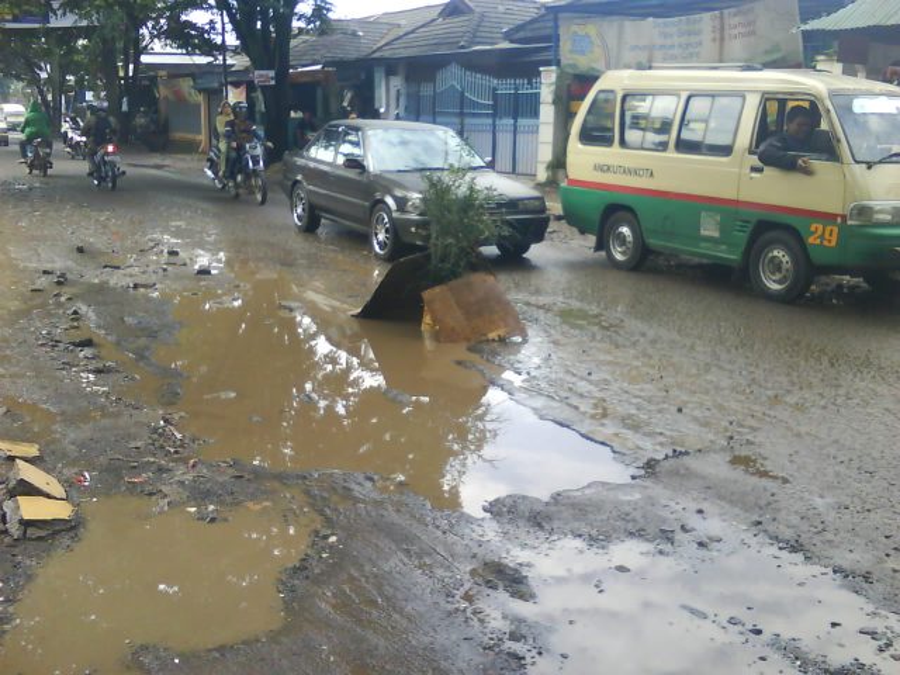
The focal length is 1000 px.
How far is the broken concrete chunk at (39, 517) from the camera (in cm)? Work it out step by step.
Endpoints: (4, 521), (74, 507)
Physical size ≈ 31.3 cm
Size in the image = √((74 - 4)² + (521 - 507)²) = 71 px
Distance from the camera = focal length · physical size / size in the image = 1000 · 31.3 / 71 = 440.8 cm
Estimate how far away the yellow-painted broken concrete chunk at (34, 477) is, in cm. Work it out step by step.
Endpoints: (8, 488), (67, 494)
Physical size ≈ 27.8 cm
Size in the image = √((67 - 8)² + (494 - 488)²) = 59 px
Distance from the camera = focal length · physical size / size in the image = 1000 · 27.8 / 59 = 471.2 cm
